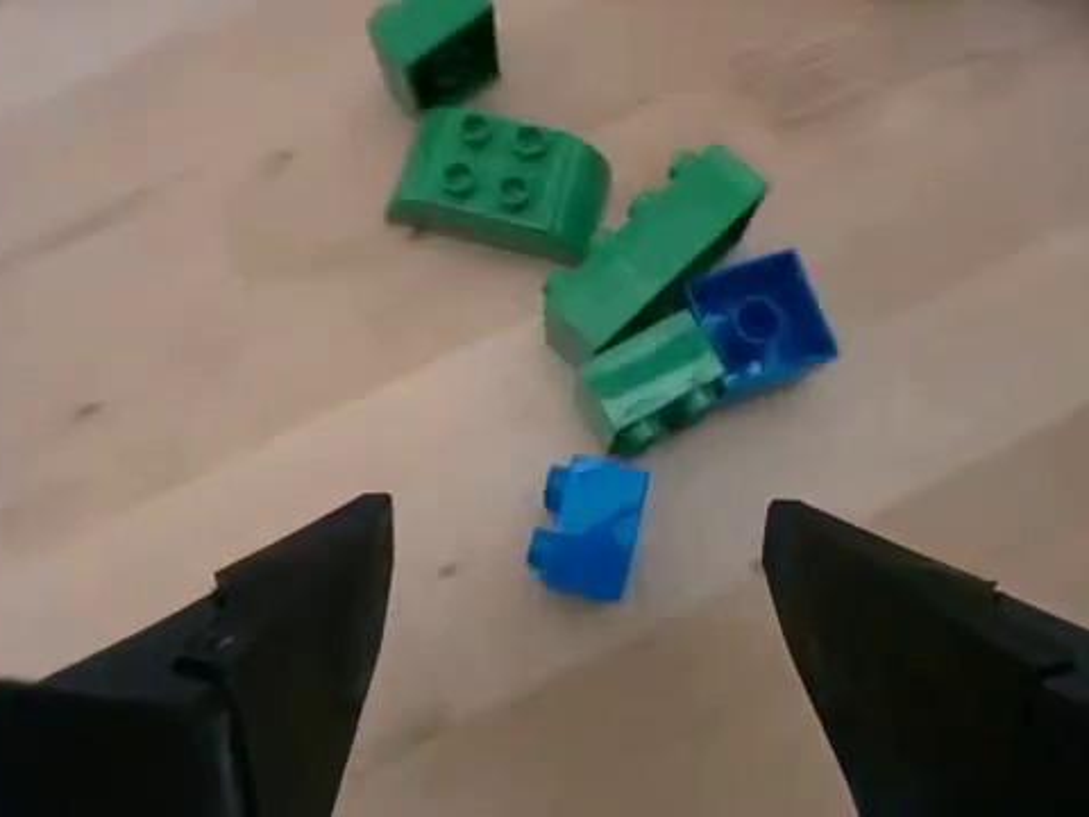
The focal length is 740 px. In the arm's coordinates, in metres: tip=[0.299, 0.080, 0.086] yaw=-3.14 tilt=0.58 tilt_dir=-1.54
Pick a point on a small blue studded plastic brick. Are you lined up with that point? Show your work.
Small blue studded plastic brick: at (591, 527)
Going straight down, the gripper lands at: (566, 561)
Gap right in the picture ≈ 0.006 m
Gap up in the picture ≈ 0.007 m
Picture right, in the arm's axes = (cos(yaw), sin(yaw)) = (cos(-3.14), sin(-3.14)) = (-1.000, -0.002)
Picture up, in the arm's axes = (-sin(yaw), cos(yaw)) = (0.002, -1.000)
Move = gap right × picture right + gap up × picture up = 0.006 × (-1.000, -0.002) + 0.007 × (0.002, -1.000) = (-0.006, -0.007) m
New position = tip + move = (0.299, 0.080) + (-0.006, -0.007) = (0.293, 0.073) m
Length of the move = √((-0.006)² + (-0.007)²) = 0.009 m
Lined up (within 0.02 m)? 0.009 < 0.02, so yes
